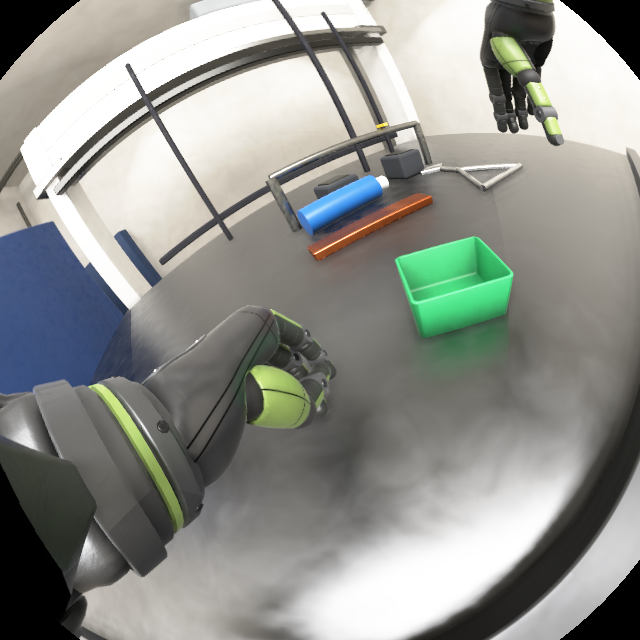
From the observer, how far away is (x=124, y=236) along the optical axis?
2.362 metres

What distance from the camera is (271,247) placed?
607 mm

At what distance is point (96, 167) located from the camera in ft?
6.087

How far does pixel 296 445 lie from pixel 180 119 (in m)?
4.013

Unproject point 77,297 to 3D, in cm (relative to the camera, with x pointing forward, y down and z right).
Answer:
(98.0, -14.4, -155.5)

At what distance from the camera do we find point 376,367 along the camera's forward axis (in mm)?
219

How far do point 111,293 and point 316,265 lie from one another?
12.065 feet

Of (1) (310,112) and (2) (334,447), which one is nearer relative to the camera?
(2) (334,447)

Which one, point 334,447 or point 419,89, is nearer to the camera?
point 334,447

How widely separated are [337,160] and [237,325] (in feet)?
13.954

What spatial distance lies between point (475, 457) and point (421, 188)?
598mm

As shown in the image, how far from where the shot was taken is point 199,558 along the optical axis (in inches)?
4.93

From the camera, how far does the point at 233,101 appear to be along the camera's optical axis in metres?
2.308

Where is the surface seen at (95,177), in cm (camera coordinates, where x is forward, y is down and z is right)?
(192.0, -203.9, -321.3)

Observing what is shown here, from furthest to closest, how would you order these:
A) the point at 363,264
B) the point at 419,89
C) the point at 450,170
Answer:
the point at 419,89 > the point at 450,170 > the point at 363,264

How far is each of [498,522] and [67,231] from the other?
15.130 ft

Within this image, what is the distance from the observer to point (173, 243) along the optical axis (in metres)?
2.989

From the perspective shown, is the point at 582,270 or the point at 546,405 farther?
the point at 582,270

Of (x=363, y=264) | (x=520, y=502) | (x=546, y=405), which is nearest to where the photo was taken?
(x=520, y=502)

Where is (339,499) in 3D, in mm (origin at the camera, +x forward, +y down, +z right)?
(144, 133, 14)

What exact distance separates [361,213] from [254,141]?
135.26 inches

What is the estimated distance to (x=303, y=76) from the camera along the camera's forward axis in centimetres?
242.5

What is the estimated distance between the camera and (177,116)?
209.1cm
